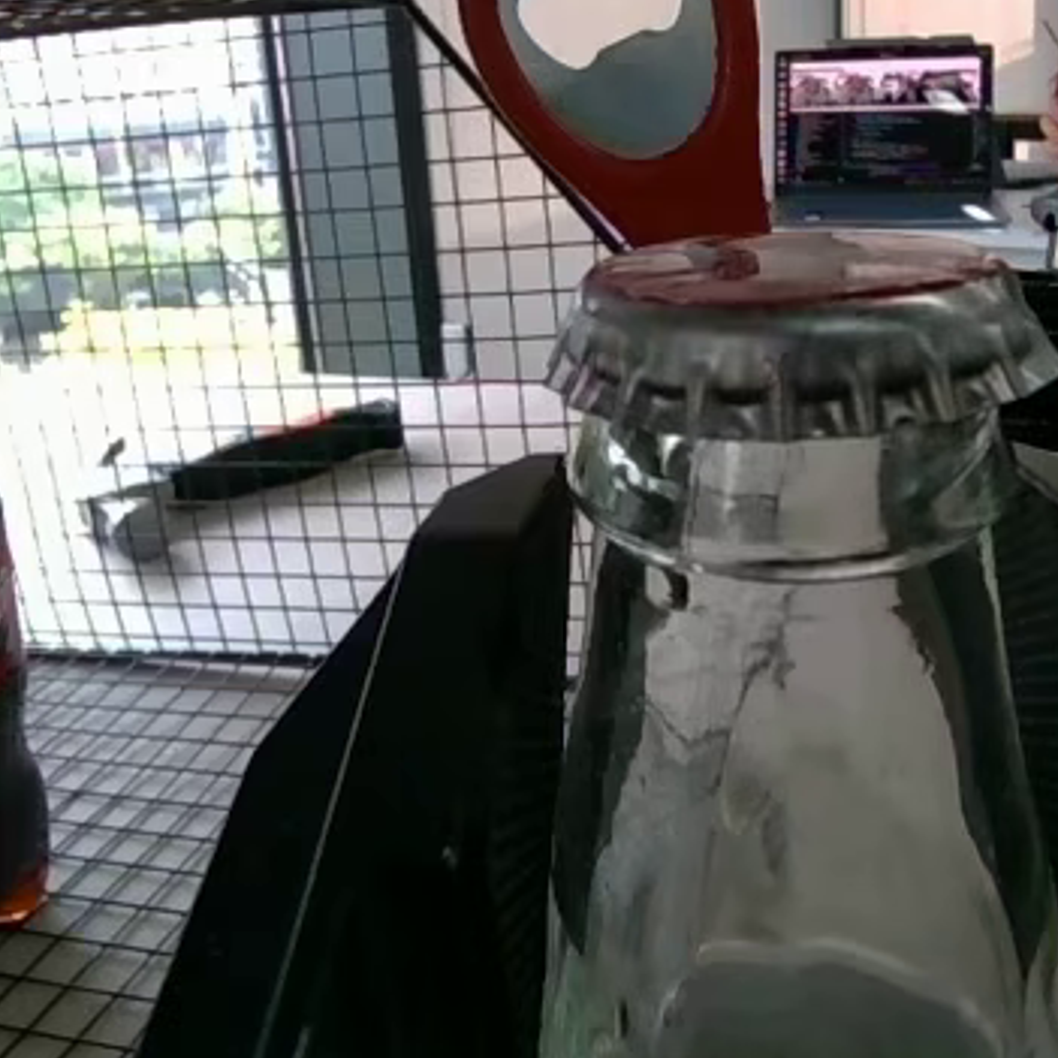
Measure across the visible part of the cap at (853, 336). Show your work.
Real span ~ 3.2 cm
Endpoints: (562, 336), (1044, 336)
Span in pixels = 1044 - 562 = 482 px
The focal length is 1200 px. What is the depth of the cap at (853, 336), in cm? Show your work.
Depth = focal length * real span / span in pixels = 1200 * 3.2 / 482 = 8.0 cm
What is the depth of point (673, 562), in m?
0.08
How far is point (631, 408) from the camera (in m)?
0.08
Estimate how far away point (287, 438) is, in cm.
57.1
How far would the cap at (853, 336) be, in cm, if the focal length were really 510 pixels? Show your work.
Depth = focal length * real span / span in pixels = 510 * 3.2 / 482 = 3.4 cm
